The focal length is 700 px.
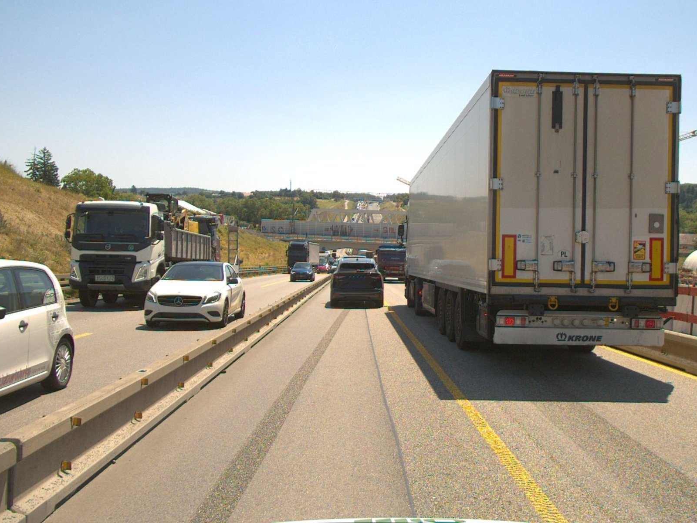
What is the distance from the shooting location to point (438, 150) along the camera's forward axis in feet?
51.5

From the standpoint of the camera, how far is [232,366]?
1013 centimetres

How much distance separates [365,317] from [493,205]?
10.1 metres

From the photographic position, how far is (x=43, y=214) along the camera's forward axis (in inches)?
1683

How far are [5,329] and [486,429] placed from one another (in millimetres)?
4599

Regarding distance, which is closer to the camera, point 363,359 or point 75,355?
point 75,355

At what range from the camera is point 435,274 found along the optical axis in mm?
15803

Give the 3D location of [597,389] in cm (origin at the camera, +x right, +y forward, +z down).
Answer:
(305, 853, 150)

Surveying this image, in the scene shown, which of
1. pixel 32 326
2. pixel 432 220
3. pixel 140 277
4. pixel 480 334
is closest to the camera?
pixel 32 326

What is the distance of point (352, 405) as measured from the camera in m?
7.54

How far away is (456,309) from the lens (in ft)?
45.0

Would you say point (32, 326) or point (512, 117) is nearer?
point (32, 326)

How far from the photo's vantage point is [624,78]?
8942 mm

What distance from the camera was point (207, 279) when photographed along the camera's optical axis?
1922 cm

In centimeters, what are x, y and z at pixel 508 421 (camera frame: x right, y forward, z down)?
(154, 673, 146)

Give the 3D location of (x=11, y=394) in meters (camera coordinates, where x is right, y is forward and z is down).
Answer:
(-3.26, 6.95, 1.22)

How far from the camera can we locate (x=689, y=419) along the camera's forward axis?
22.5 ft

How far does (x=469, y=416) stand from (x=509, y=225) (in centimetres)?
291

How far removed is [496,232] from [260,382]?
3.56 metres

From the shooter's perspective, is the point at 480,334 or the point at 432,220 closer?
the point at 480,334

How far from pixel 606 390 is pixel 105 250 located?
17264 millimetres

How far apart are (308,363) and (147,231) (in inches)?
546

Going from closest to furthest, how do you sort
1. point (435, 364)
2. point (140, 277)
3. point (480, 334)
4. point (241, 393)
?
point (241, 393) < point (435, 364) < point (480, 334) < point (140, 277)
